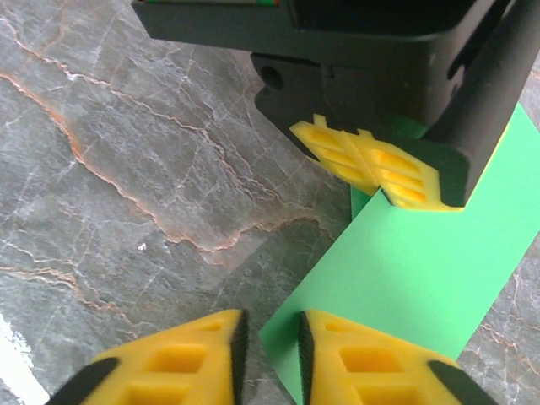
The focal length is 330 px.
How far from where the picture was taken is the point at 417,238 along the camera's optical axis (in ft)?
0.395

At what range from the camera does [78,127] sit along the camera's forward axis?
11.4 cm

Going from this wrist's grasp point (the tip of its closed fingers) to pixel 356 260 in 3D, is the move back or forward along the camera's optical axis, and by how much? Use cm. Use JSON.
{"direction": "forward", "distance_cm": 2.0}

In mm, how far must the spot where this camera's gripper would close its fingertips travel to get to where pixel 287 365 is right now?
26

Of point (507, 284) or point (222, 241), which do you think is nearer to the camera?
point (222, 241)

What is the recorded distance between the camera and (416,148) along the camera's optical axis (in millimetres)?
62

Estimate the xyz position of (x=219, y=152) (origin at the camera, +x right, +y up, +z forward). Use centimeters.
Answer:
(-2.1, 1.9, 12.9)

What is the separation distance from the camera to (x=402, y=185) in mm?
87

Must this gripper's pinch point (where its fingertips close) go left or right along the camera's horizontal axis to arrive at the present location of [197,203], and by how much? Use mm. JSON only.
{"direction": "left", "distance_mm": 29}

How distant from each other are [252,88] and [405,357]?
11.3 centimetres

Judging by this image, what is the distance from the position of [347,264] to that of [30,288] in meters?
0.101

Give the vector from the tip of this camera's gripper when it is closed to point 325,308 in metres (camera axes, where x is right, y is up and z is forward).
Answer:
(0.017, -0.001, 0.016)

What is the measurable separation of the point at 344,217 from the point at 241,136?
0.055m

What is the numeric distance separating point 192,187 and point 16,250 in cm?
5.8

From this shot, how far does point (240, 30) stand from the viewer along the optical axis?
2.39 inches

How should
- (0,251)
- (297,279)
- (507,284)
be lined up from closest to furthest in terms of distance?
(0,251)
(297,279)
(507,284)

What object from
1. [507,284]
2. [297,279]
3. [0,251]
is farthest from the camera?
[507,284]

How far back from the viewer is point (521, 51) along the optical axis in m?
0.065

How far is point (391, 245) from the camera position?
0.383ft

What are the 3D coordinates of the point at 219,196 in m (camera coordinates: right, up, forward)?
(-0.020, 0.001, 0.126)

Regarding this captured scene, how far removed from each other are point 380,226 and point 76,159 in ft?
0.352

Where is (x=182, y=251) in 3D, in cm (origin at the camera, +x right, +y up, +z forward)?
(-3.2, -1.8, 11.8)

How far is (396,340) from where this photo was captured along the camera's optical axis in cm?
7.0

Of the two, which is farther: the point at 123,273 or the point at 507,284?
the point at 507,284

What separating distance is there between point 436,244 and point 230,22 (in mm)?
107

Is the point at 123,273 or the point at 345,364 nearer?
the point at 345,364

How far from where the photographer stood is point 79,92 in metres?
0.116
